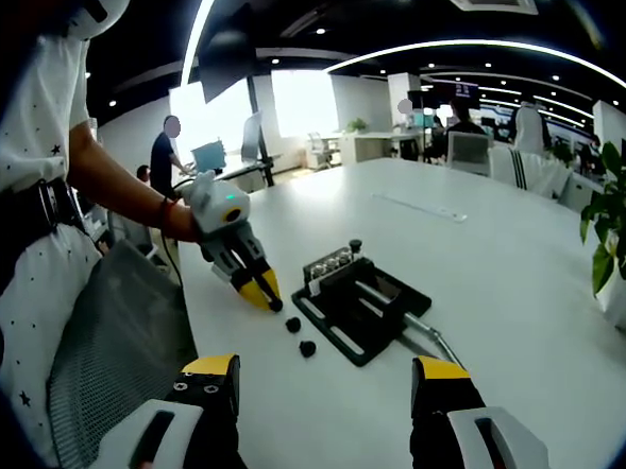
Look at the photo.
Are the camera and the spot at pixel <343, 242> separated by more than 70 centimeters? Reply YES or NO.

NO.

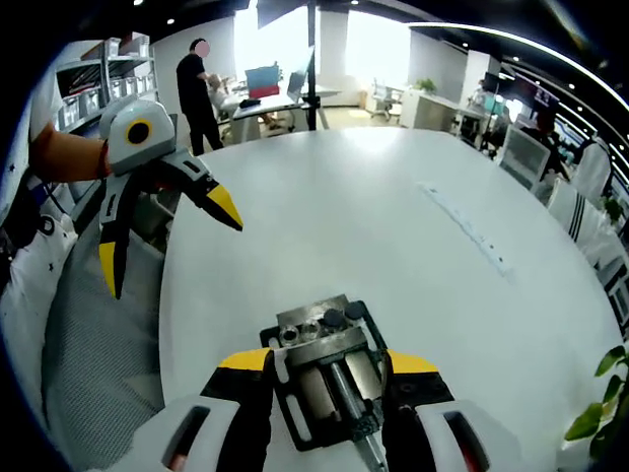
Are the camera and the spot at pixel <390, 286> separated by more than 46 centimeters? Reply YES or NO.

NO.

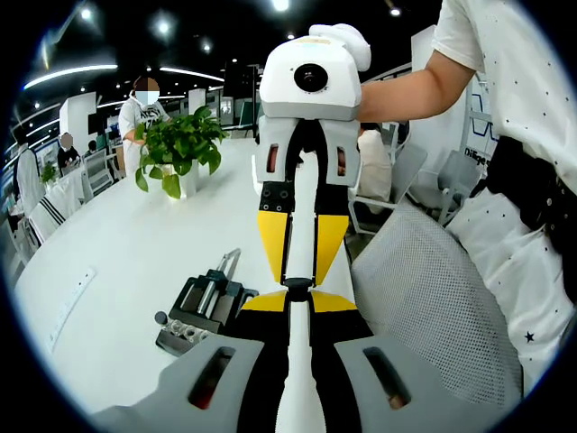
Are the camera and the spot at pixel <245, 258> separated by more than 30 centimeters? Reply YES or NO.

YES.

